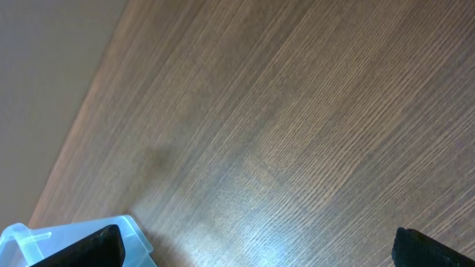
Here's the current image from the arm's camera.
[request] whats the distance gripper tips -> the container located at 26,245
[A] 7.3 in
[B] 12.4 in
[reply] [B] 12.4 in
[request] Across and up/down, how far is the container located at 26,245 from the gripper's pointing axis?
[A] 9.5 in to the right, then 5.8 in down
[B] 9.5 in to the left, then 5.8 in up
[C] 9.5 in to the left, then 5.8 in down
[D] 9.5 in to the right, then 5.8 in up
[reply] [C] 9.5 in to the left, then 5.8 in down
